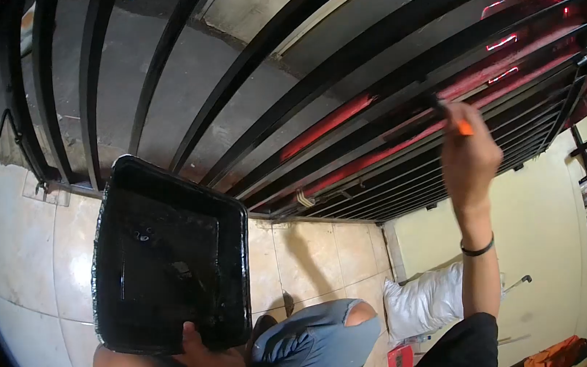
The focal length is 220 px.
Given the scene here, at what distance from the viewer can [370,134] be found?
40.2 cm

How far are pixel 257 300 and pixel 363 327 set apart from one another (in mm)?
482

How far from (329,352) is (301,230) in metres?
0.689

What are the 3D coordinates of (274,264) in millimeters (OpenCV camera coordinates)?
(-74, 310, 812)

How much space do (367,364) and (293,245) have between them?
0.893m

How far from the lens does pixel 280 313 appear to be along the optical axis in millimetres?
726

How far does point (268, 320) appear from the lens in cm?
65.7

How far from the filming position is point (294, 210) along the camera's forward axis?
30.25 inches

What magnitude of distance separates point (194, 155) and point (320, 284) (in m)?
0.793

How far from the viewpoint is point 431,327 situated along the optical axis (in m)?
0.934

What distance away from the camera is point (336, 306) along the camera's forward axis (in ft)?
1.243

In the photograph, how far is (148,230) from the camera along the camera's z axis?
254mm

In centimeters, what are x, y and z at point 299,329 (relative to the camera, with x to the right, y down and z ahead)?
(0.7, 30.1, 38.9)

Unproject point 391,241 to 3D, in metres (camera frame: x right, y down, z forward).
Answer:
(0.702, 0.419, 1.464)

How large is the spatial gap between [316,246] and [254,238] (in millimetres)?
341

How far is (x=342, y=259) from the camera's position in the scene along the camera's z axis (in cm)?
110.0

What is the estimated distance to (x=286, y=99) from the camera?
0.316 metres
